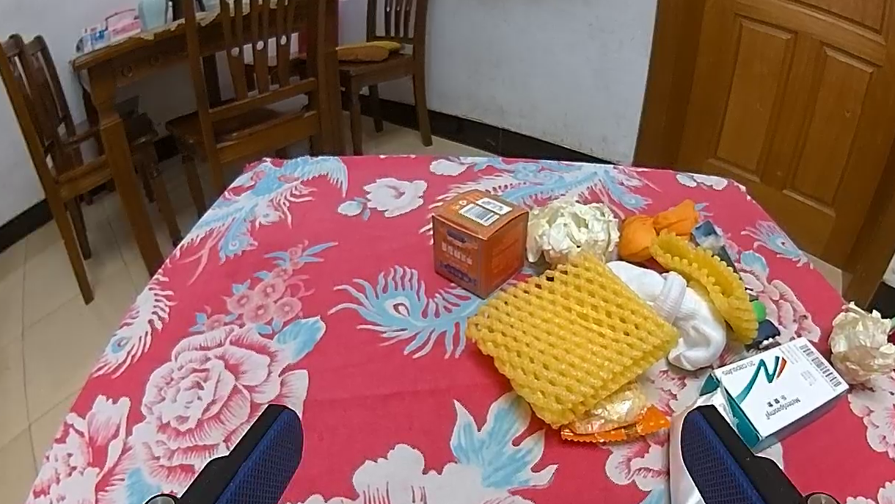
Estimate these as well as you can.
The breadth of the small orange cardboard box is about seven centimetres.
